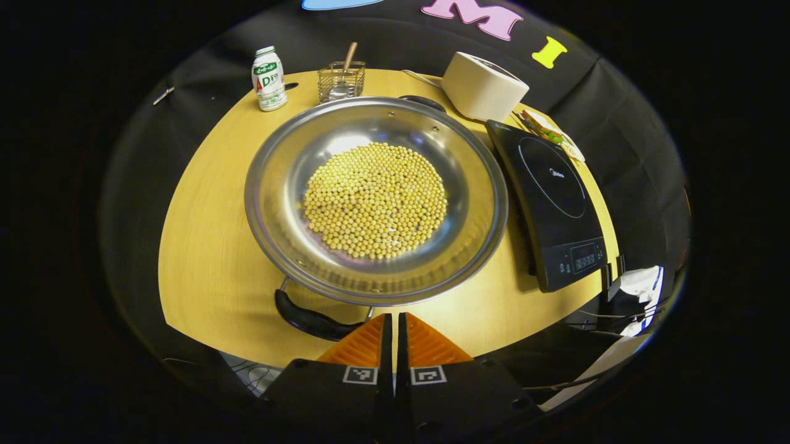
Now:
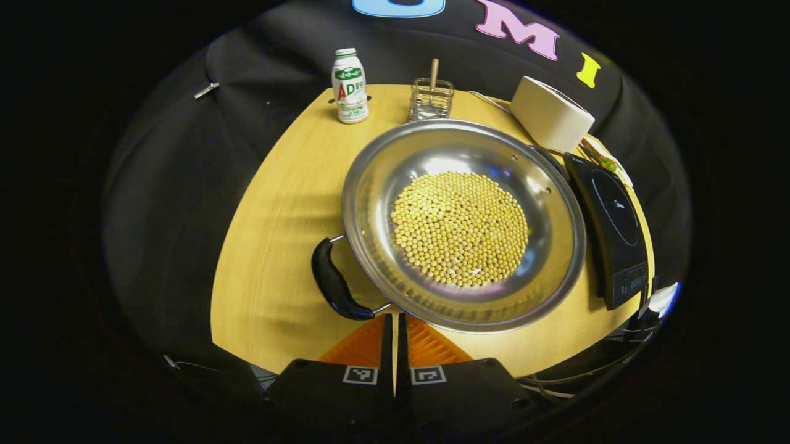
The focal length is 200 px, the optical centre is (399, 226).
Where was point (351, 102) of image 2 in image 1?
[267, 92]
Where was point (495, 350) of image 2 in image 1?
hidden
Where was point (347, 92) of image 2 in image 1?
[263, 84]
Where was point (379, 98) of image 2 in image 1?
[304, 84]
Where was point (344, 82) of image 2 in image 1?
[260, 76]
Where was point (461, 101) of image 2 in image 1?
[387, 79]
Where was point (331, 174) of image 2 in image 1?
[240, 160]
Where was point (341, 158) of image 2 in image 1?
[252, 144]
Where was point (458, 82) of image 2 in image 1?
[393, 62]
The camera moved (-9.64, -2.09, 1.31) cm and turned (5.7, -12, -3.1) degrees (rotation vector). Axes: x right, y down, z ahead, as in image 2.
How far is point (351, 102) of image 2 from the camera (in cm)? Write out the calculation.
In image 1: (267, 92)
Lens distortion: too large to triangulate
Estimated depth ≈ 29.8 cm
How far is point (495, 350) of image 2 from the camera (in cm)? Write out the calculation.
In image 1: hidden, so can't triangulate
Estimated depth ≈ 16.6 cm
